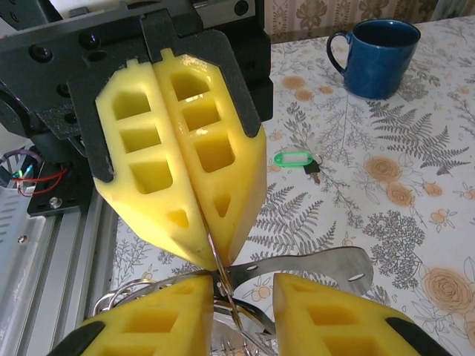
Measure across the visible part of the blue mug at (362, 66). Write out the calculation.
Physical size ≈ 11.2 cm
Edge pixels: (352, 93), (381, 19)
Size in pixels = √((381 - 352)² + (93 - 19)²) = 79 px
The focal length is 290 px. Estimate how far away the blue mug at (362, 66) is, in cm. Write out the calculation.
Depth = focal length × physical size / size in pixels = 290 × 11.2 / 79 = 41.1 cm
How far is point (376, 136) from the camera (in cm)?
38.9
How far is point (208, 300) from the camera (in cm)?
8.2
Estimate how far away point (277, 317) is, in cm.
8.1
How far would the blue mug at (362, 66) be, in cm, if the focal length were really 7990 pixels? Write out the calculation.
Depth = focal length × physical size / size in pixels = 7990 × 11.2 / 79 = 1132.8 cm
